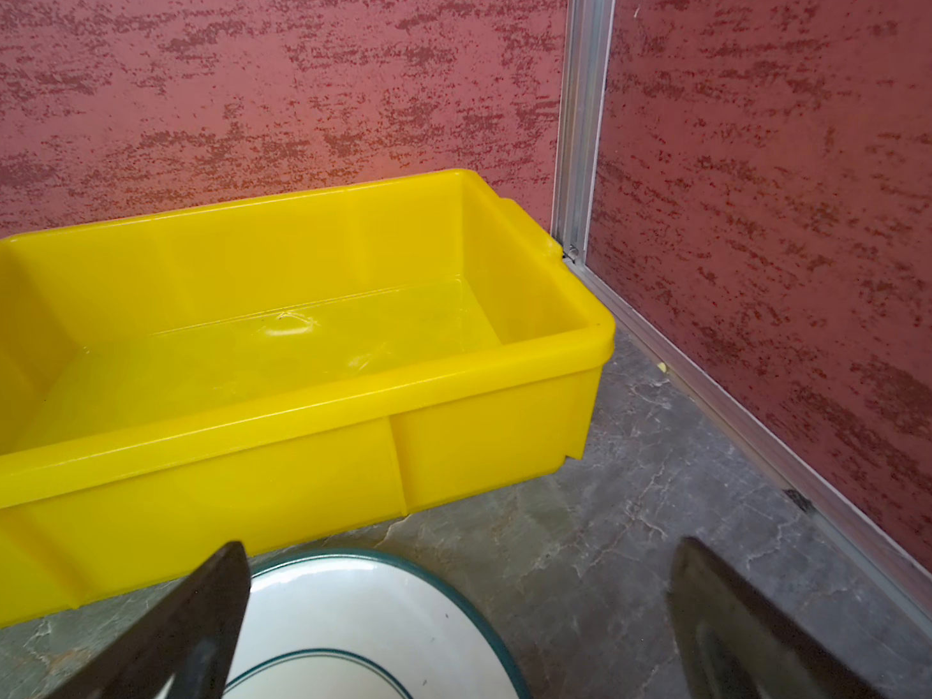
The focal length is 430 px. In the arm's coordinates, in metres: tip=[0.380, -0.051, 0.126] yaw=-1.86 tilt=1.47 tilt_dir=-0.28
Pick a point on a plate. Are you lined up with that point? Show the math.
Plate: pixel (360, 638)
Spot straight below the gripper: below the picture
Offset right in the picture ≈ -0.046 m
Offset up in the picture ≈ 0.032 m
Picture right, in the arm's axes = (cos(yaw), sin(yaw)) = (cos(-1.86), sin(-1.86)) = (-0.285, -0.958)
Picture up, in the arm's axes = (-sin(yaw), cos(yaw)) = (0.958, -0.285)
Move = offset right × picture right + offset up × picture up = -0.046 × (-0.285, -0.958) + 0.032 × (0.958, -0.285) = (0.044, 0.035) m
Goal = tip + move = (0.380, -0.051) + (0.044, 0.035) = (0.424, -0.016) m
Length of the move = √(0.044² + 0.035²) = 0.056 m
Lined up (within 0.02 m)? 0.056 ≥ 0.02, so no
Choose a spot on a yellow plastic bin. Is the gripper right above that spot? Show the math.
Yellow plastic bin: pixel (275, 372)
Spot straight below the gripper: below the picture
Offset right in the picture ≈ -0.137 m
Offset up in the picture ≈ 0.198 m
Picture right, in the arm's axes = (cos(yaw), sin(yaw)) = (cos(-1.86), sin(-1.86)) = (-0.285, -0.958)
Picture up, in the arm's axes = (-sin(yaw), cos(yaw)) = (0.958, -0.285)
Move = offset right × picture right + offset up × picture up = -0.137 × (-0.285, -0.958) + 0.198 × (0.958, -0.285) = (0.229, 0.075) m
Goal = tip + move = (0.380, -0.051) + (0.229, 0.075) = (0.609, 0.024) m
Length of the move = √(0.229² + 0.075²) = 0.241 m
Lined up (within 0.02 m)? 0.241 ≥ 0.02, so no
